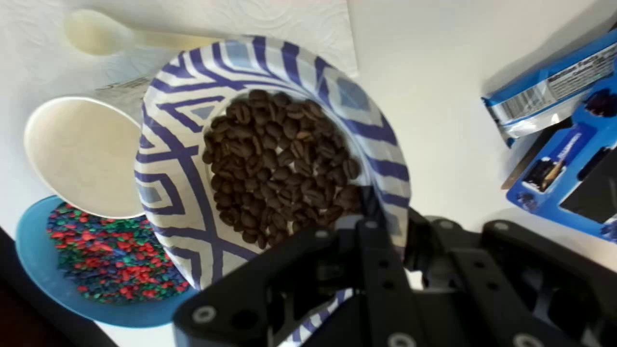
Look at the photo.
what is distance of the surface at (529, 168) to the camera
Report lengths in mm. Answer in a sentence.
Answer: In this image, the depth of the surface at (529, 168) is roughly 290 millimetres.
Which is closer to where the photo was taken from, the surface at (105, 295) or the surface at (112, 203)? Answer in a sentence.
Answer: Comparing the surface at (105, 295) with the surface at (112, 203), the nearer to the camera is the surface at (112, 203).
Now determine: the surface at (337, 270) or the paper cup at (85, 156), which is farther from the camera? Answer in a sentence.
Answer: Measured from the camera, the farther of the surface at (337, 270) and the paper cup at (85, 156) is the paper cup at (85, 156).
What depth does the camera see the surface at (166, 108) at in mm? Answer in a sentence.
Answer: The camera sees the surface at (166, 108) at a depth of 175 millimetres.
